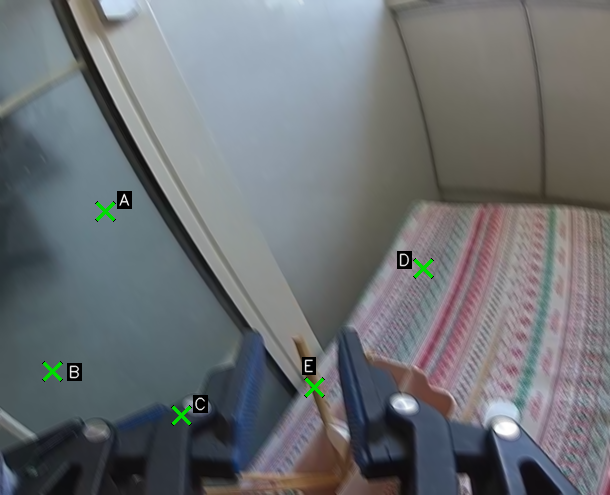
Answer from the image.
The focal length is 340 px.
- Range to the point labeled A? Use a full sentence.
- The scene depth at the point labeled A is 268 mm.
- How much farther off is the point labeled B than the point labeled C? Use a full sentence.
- The depth of the point labeled B minus the depth of the point labeled C comes out to 146 mm.
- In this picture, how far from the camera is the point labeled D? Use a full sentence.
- Measured from the camera, the point labeled D is 575 mm away.
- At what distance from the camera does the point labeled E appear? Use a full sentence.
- The range from the camera to the point labeled E is 263 mm.
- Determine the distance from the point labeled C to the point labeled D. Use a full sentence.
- The direct distance between the point labeled C and the point labeled D works out to 552 mm.
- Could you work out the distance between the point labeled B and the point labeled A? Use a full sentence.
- The vector from the point labeled B to the point labeled A has a length of 156 mm.
